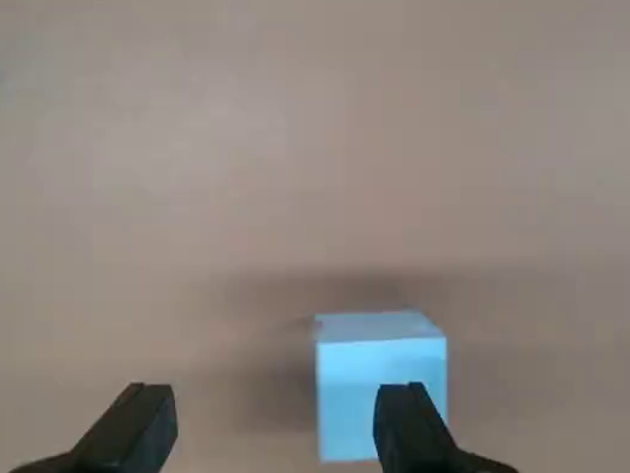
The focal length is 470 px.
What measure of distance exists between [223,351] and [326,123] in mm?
148

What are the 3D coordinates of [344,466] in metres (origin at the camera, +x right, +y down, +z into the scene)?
(0.018, 0.143, 0.285)

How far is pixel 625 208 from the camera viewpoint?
0.921 feet

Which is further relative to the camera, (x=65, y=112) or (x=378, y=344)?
(x=65, y=112)

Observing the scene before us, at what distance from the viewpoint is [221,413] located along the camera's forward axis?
280 millimetres

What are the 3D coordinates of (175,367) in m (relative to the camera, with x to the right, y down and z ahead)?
(-0.084, 0.079, 0.277)

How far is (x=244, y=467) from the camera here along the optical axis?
0.928ft

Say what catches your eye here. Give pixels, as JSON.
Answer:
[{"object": "blue cube", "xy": [380, 379]}]

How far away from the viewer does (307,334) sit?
279 millimetres

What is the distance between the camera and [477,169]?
0.906 feet

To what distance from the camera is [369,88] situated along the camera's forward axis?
0.889 ft

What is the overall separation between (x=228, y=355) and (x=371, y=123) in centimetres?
16.1

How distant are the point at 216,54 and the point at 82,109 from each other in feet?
0.272

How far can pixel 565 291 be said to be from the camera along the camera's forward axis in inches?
11.13

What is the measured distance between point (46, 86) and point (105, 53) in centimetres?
3.9

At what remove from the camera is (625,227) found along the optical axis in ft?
0.923

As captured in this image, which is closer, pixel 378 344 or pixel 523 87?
pixel 378 344
